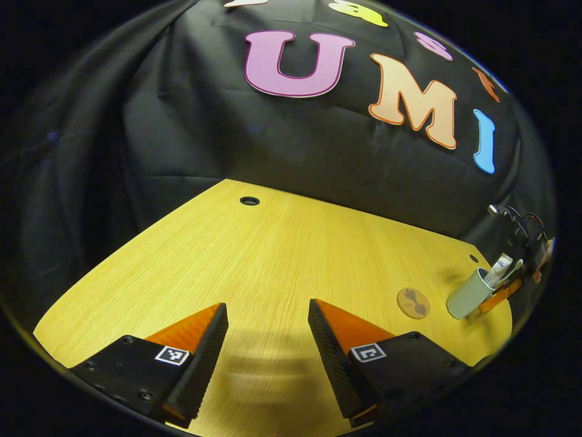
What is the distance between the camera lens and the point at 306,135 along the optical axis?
0.495m

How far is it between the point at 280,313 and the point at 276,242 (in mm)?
161

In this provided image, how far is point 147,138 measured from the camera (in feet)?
1.378

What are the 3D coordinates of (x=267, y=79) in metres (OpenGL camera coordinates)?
(-0.048, 0.427, -0.396)

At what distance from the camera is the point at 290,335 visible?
18.6cm

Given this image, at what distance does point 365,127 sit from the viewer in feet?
1.516

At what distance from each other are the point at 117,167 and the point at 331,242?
664mm

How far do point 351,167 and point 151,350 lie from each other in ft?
1.945

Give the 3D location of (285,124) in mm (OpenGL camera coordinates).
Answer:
(-8, 294, -480)

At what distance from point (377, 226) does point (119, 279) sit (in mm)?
601

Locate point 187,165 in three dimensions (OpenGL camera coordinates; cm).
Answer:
(-30.6, 18.3, -50.5)

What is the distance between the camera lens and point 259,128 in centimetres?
49.0

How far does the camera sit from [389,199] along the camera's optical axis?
0.577 m

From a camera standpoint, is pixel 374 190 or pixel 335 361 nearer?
pixel 335 361

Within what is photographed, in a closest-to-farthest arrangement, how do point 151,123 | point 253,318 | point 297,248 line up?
point 253,318, point 297,248, point 151,123

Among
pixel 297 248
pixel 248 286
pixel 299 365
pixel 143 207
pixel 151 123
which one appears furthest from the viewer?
pixel 143 207

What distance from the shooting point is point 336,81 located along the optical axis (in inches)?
15.30

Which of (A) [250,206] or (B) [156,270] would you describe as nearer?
(B) [156,270]

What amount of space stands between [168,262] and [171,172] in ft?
1.324

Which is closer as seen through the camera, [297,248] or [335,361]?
[335,361]

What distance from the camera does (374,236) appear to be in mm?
460

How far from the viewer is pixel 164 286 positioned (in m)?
0.192

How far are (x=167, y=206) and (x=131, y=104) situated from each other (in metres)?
0.430
